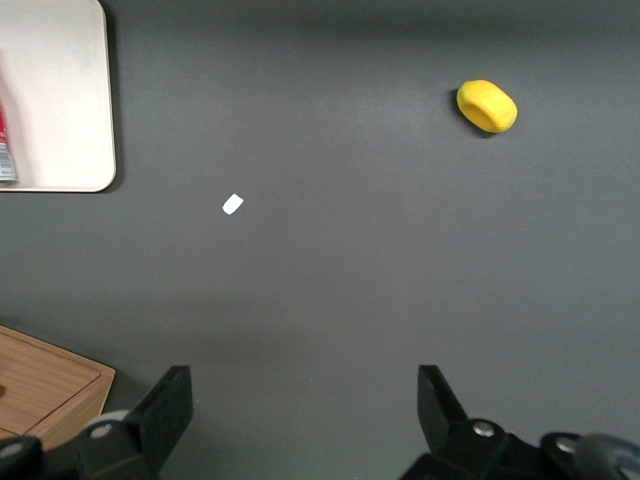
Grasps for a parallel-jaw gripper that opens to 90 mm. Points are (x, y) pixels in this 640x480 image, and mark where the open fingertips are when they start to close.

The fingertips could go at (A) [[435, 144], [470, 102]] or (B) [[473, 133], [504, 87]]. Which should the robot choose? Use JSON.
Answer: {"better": "B", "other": "finger_hits_object"}

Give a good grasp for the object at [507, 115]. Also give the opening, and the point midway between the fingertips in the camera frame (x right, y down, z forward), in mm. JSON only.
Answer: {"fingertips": [[465, 131], [502, 82]], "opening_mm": 82, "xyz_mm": [219, -183, 526]}

